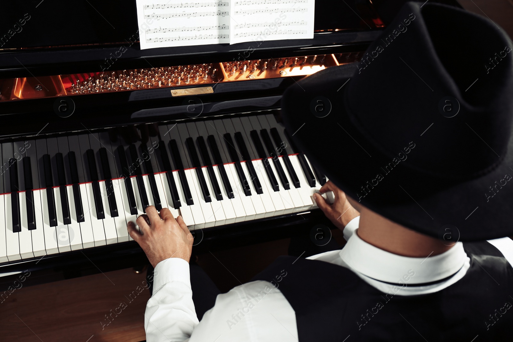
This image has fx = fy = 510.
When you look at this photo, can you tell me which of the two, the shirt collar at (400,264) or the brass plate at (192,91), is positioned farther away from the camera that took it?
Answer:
The brass plate.
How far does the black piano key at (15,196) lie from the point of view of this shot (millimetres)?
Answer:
Approximately 663 mm.
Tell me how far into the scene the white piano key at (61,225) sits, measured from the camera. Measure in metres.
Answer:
Approximately 0.667 m.
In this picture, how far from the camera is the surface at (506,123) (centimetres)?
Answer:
Approximately 44.1 cm.
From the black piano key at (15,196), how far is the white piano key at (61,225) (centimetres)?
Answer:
Approximately 7.0 cm.
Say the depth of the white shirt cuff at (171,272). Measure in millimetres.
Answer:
Approximately 655 mm.
